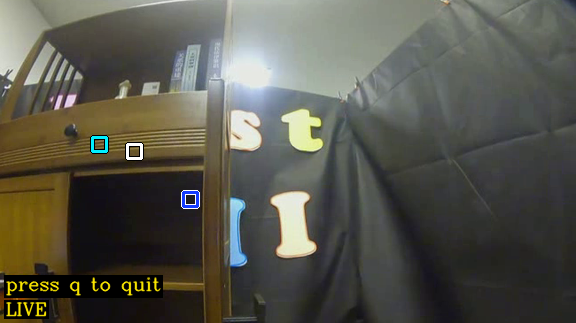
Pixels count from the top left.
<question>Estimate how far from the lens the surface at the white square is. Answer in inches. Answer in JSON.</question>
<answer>{"value_in": 17.5}</answer>
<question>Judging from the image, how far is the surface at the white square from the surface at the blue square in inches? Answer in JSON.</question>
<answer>{"value_in": 13.0}</answer>
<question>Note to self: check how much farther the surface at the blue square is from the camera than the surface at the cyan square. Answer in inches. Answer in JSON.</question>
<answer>{"value_in": 11.9}</answer>
